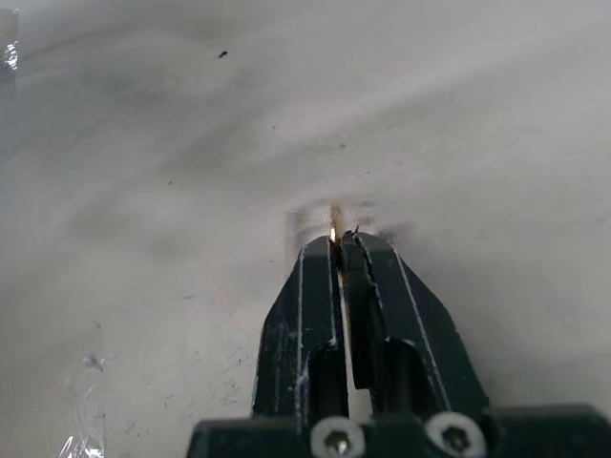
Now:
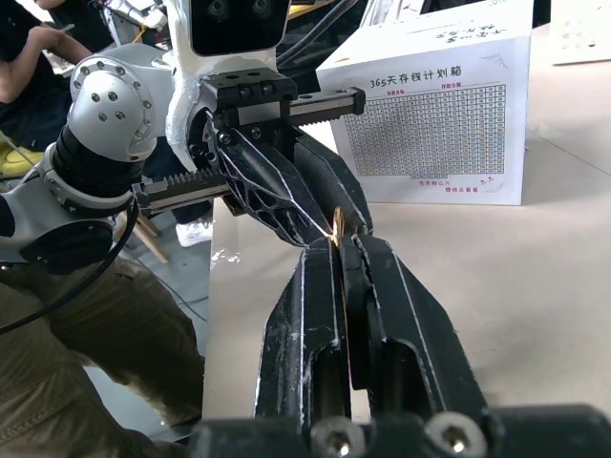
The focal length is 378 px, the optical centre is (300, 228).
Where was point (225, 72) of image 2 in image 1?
out of view
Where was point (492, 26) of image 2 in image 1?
out of view
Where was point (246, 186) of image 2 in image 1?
moved
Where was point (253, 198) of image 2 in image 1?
moved
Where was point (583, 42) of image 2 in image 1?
out of view
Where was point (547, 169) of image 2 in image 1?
out of view
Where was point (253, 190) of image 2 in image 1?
moved
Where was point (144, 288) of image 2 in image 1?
out of view
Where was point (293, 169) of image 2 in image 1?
moved
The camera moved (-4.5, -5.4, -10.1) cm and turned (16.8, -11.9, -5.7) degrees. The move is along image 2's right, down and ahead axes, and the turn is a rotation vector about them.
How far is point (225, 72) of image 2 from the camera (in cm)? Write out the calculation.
In image 1: out of view, so can't triangulate
Depth ≈ 16.3 cm
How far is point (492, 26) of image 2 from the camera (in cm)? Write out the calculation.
In image 1: out of view, so can't triangulate
Depth ≈ 27.3 cm
